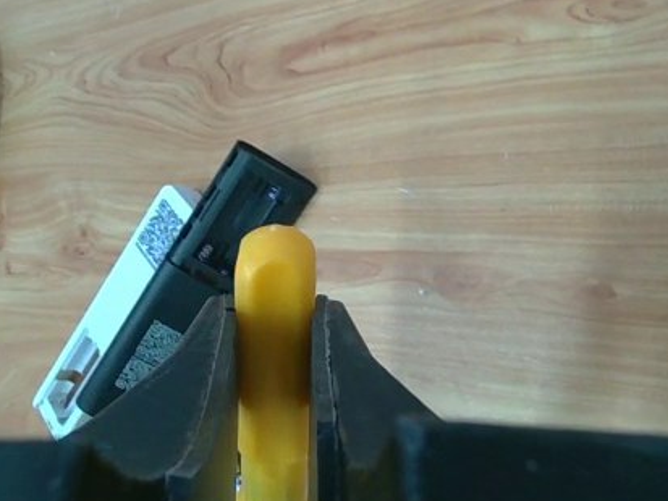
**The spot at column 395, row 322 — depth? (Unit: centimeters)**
The spot at column 395, row 322 sits about 27.2 cm away.

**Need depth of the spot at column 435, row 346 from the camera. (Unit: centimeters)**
Roughly 26.2 cm from the viewpoint.

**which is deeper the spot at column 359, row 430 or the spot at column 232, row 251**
The spot at column 232, row 251.

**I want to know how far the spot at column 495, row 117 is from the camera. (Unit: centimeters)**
The spot at column 495, row 117 sits about 25.9 cm away.

